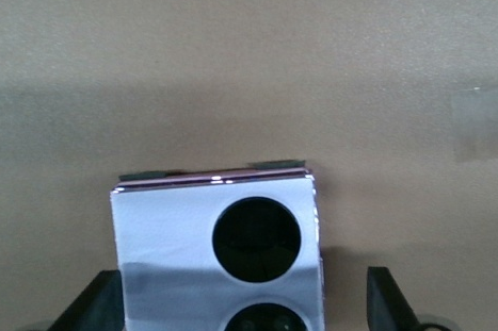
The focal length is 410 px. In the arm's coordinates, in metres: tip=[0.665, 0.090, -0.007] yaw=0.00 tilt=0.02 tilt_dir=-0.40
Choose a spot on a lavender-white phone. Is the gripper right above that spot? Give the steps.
Lavender-white phone: at (219, 280)
Spot straight below the gripper: (247, 276)
Gap right in the picture ≈ -0.010 m
Gap up in the picture ≈ 0.004 m
Picture right, in the arm's axes = (cos(yaw), sin(yaw)) = (cos(0.00), sin(0.00)) = (1.000, 0.000)
Picture up, in the arm's axes = (-sin(yaw), cos(yaw)) = (0.000, 1.000)
Move = gap right · picture right + gap up · picture up = -0.010 · (1.000, 0.000) + 0.004 · (0.000, 1.000) = (-0.010, 0.004) m
Target = tip + move = (0.665, 0.090) + (-0.010, 0.004) = (0.655, 0.094) m
Distance to move = √((-0.010)² + 0.004²) = 0.011 m
Lined up (within 0.02 m)? 0.011 < 0.02, so yes
